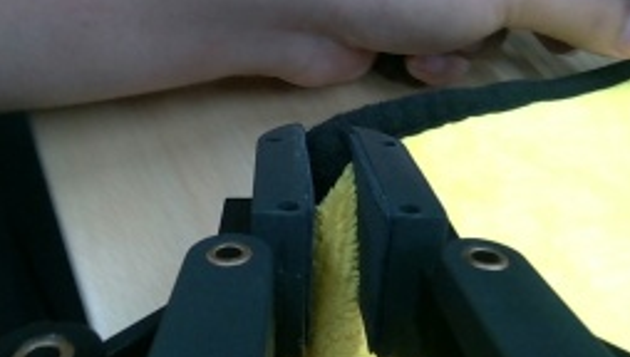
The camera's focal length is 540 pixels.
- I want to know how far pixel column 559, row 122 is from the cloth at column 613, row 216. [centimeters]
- ~3.9 centimeters
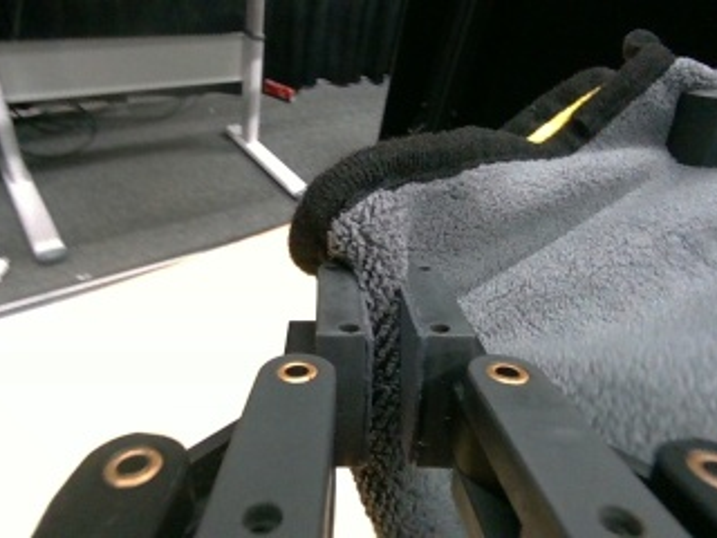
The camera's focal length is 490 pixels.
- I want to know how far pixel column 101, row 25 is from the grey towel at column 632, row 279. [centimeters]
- ~183.7 centimeters
